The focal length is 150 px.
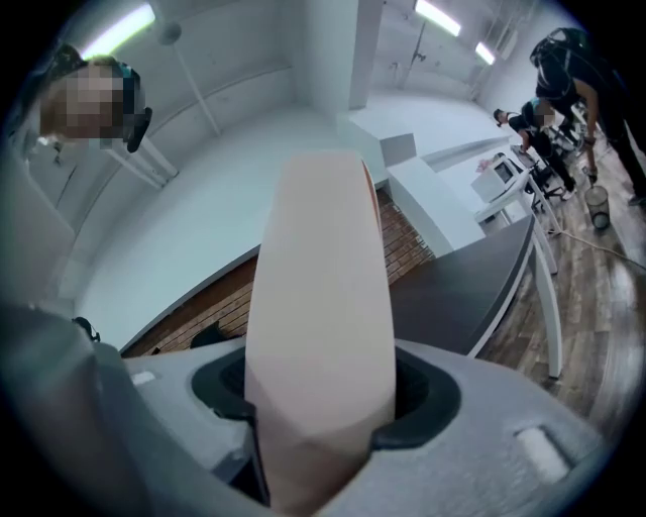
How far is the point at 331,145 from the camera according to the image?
1197 mm

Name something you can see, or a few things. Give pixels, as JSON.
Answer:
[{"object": "clamped pale board", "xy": [323, 304]}]

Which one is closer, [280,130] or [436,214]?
[436,214]

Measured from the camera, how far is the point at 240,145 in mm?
1245

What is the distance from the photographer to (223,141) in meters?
1.29

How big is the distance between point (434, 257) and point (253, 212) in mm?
1431

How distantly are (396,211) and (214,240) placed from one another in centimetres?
143.9

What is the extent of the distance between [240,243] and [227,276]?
0.29m

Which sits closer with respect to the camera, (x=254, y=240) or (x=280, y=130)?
(x=254, y=240)

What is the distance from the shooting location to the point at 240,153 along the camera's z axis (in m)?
1.21

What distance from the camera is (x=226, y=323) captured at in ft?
3.10

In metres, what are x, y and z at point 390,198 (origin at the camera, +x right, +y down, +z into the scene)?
(0.569, -0.525, 1.200)

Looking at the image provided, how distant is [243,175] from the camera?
112.9 centimetres

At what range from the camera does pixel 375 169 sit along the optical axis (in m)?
1.12

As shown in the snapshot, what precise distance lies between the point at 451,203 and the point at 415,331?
3.928 ft

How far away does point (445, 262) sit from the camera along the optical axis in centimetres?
62.6

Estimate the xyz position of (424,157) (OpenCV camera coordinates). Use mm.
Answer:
(988, -1009, 1173)

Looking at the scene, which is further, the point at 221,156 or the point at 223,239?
the point at 221,156
